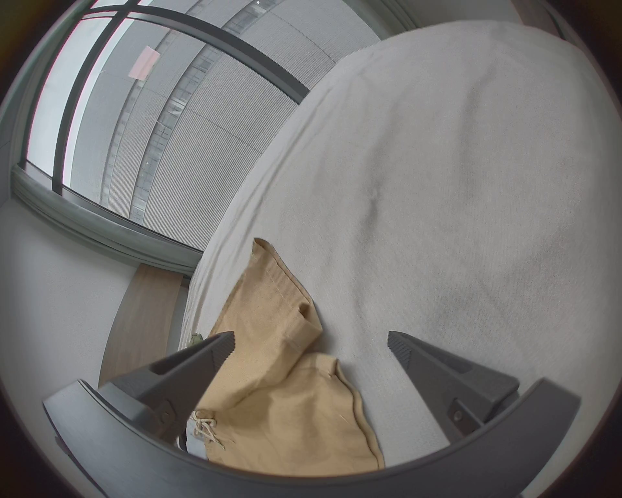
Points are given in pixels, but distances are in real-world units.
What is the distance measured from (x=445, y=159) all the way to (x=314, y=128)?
35.5 centimetres

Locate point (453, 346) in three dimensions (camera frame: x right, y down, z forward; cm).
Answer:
(8.1, 5.5, 6.9)

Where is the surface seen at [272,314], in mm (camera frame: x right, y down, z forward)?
(-48, 83, 206)

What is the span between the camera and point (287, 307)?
18.7 centimetres

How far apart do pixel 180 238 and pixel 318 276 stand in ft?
4.683

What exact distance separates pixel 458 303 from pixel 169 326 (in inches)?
55.20

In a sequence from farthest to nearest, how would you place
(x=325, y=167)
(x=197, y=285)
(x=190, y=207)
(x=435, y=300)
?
(x=190, y=207) → (x=197, y=285) → (x=325, y=167) → (x=435, y=300)

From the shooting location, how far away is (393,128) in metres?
0.164

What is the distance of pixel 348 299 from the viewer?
13.7 cm

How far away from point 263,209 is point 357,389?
1.244 ft

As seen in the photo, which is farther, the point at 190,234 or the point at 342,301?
the point at 190,234

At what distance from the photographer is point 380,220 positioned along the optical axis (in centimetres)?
14.1

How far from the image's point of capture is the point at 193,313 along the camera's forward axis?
69.4 cm

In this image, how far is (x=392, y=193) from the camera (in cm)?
14.0

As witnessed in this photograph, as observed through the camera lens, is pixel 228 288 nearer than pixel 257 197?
Yes

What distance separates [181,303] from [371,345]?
147.6 cm

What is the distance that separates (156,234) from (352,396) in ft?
5.146

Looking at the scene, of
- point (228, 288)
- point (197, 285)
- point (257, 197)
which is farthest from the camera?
point (197, 285)

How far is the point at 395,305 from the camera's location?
0.106 m

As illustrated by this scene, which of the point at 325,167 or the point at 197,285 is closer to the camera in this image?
the point at 325,167

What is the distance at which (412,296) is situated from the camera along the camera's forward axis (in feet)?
0.325

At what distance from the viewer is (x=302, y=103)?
69.2 cm

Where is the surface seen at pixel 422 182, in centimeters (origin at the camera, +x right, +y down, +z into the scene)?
(9.4, -5.6, 11.9)
